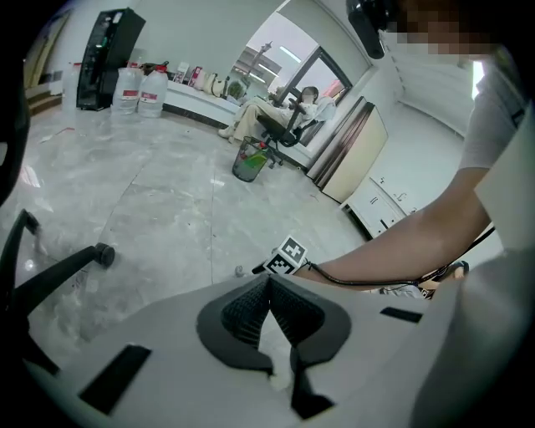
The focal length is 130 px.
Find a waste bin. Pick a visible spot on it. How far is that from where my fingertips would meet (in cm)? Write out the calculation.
Where the fingertips would meet: pixel (276, 271), depth ≈ 11.0 cm
Waste bin: pixel (253, 154), depth ≈ 79.8 cm
Ahead = object depth − fingertip depth = 79.8 − 11.0 = 68.8 cm
Right of the fingertips ≈ -10.4 cm
Down from the fingertips ≈ -45.4 cm
Total distance = √(ahead² + right² + down²) = √(68.8² + (-10.4)² + (-45.4)²) = 83.1 cm
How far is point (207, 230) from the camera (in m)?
0.49
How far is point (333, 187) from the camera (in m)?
2.17
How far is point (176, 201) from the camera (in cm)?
49.2
